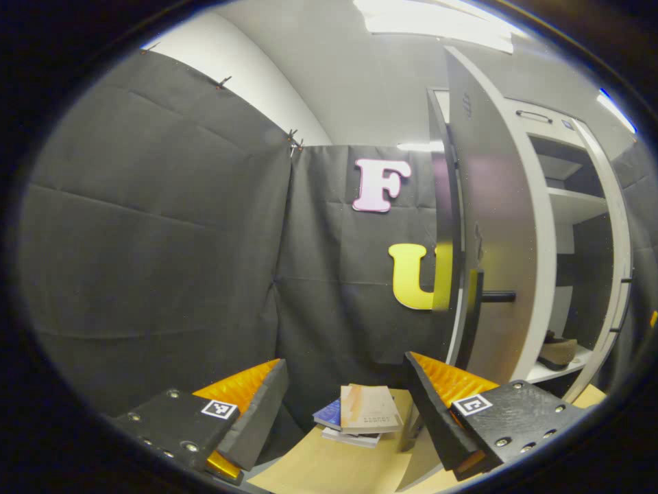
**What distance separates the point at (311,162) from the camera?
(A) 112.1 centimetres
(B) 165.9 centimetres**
(A)

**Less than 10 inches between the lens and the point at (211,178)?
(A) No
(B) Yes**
(A)

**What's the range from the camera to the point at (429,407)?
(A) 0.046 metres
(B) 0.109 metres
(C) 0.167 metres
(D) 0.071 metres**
(D)

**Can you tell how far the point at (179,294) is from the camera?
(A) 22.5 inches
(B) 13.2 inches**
(A)

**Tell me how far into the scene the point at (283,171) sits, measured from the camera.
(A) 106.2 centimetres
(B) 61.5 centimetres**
(A)

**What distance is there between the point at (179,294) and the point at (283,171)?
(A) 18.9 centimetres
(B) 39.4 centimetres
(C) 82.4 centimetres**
(C)

